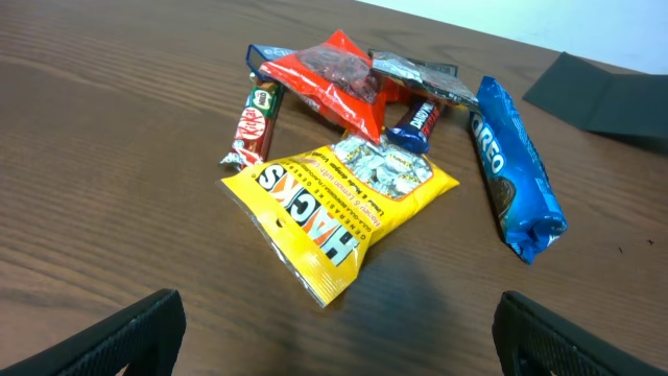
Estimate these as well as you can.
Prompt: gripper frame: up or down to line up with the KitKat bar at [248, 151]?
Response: down

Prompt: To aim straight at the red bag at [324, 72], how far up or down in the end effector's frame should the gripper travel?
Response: up: 3.4 cm

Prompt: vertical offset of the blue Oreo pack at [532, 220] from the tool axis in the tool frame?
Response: down: 5.7 cm

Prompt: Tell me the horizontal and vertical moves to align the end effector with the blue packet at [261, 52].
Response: left: 7.0 cm / up: 4.7 cm

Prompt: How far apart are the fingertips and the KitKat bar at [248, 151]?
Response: 19.9 cm

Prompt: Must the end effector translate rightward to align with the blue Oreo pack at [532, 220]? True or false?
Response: true

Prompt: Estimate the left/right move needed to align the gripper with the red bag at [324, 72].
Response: left: 1.1 cm

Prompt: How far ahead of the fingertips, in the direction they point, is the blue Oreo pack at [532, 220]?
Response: 14.1 cm

